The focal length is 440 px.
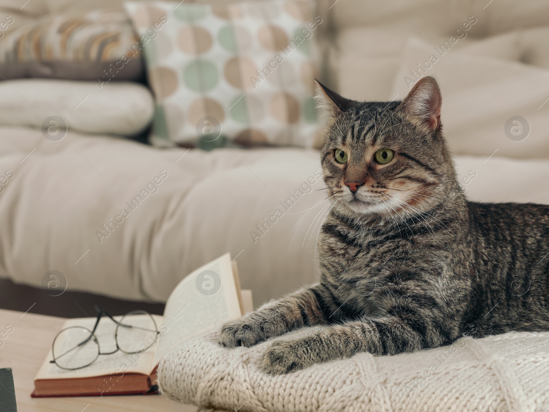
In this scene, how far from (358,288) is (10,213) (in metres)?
1.11

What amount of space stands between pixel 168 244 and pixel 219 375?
0.67 m

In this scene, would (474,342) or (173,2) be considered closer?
(474,342)

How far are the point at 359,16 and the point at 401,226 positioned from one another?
1.30 meters

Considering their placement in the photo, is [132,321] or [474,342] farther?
[132,321]

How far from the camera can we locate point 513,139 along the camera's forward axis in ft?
4.46

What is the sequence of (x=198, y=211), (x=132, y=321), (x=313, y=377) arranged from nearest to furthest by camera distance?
(x=313, y=377), (x=132, y=321), (x=198, y=211)

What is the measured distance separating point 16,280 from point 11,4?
137cm

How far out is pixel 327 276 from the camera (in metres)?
0.80

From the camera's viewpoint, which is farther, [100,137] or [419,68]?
[100,137]

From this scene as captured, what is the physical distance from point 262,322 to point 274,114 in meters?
1.07

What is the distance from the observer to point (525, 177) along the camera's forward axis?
113 centimetres

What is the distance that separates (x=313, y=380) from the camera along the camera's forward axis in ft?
1.86

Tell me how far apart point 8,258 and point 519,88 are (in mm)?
1610

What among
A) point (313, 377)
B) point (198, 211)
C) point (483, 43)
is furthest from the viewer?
point (483, 43)

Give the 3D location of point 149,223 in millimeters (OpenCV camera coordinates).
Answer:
(-350, 50, 1254)

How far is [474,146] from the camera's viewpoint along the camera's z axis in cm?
136

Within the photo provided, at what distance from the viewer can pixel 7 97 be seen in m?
1.65

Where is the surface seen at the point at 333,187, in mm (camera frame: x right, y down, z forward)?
(103, -32, 764)

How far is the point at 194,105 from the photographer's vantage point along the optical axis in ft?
5.31

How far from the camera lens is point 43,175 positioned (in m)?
1.38

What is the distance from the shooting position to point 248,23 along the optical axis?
1657mm

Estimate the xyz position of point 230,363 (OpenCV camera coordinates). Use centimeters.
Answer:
(-6, 22, 62)
